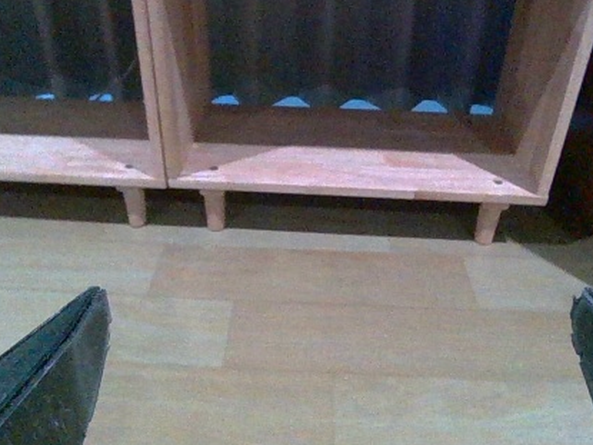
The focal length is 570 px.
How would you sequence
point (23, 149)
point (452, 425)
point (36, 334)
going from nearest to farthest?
point (36, 334)
point (452, 425)
point (23, 149)

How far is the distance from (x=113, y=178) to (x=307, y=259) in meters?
0.347

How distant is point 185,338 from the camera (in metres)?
0.809

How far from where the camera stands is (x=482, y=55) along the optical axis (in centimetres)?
108.0

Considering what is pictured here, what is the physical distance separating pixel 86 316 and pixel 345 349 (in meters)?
0.731

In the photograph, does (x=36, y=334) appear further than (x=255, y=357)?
No

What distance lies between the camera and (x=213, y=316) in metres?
0.843

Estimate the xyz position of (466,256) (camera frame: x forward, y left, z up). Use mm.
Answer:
(965, -285, -57)

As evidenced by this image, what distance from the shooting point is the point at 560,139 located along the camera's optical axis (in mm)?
858

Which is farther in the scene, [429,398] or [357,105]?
[357,105]

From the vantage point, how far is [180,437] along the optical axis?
0.687m

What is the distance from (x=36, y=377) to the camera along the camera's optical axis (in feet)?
0.255

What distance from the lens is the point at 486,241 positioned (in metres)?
0.993

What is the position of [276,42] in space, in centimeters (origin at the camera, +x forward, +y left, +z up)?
(110.4, 4.0, 35.7)

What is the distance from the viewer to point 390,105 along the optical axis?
1.168m

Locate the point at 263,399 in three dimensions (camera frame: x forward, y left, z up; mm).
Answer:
(731, 42, -222)

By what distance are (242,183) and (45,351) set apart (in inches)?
34.14

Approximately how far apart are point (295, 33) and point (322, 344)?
61.1cm

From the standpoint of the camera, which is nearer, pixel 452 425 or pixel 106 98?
pixel 452 425

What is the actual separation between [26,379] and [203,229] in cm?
94.9

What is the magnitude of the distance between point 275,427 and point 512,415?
0.959 ft

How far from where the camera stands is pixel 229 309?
858mm

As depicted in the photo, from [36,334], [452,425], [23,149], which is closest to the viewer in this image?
[36,334]
